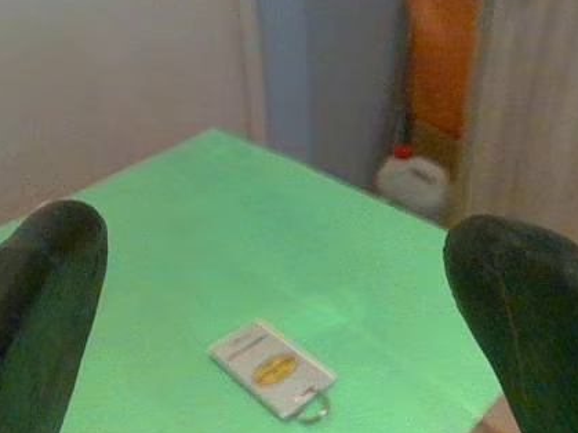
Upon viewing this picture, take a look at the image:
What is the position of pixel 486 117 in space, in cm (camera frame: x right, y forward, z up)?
(31.0, 90.2, 15.7)

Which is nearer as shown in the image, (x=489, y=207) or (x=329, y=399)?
(x=329, y=399)

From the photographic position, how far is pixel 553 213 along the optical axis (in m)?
0.871

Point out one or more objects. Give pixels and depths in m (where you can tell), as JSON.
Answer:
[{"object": "small key tag", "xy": [271, 368], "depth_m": 0.395}, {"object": "green counter", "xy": [378, 269]}, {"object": "green board", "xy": [145, 254]}]

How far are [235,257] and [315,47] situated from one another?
653 mm

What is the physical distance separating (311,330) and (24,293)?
0.367 m

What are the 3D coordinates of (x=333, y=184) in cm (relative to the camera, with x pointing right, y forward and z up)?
(4.5, 57.9, 3.4)

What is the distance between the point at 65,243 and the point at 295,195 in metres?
0.491

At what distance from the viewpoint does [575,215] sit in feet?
2.763

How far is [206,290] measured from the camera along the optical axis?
0.464 m

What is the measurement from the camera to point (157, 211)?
0.562 m

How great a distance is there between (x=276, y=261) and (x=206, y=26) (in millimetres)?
571

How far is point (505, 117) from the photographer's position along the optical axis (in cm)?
87.6

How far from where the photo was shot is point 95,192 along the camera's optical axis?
0.599 meters

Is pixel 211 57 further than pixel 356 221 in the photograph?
Yes

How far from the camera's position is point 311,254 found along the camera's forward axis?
495 millimetres

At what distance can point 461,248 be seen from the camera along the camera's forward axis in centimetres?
9.7

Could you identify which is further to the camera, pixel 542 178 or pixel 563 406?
pixel 542 178
